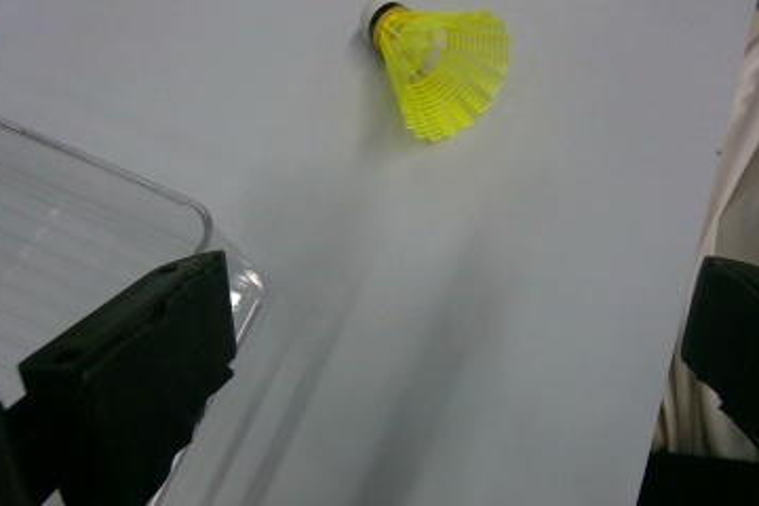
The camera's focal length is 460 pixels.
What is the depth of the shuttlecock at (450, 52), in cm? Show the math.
Physical span ≈ 6.1 cm
Edges: (389, 79), (505, 29)
Span in pixels = √((505 - 389)² + (79 - 29)²) = 126 px
Depth = focal length × physical span / span in pixels = 460 × 6.1 / 126 = 22.3 cm
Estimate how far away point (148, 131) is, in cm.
23.9
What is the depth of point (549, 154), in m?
0.244
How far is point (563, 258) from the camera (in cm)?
22.7
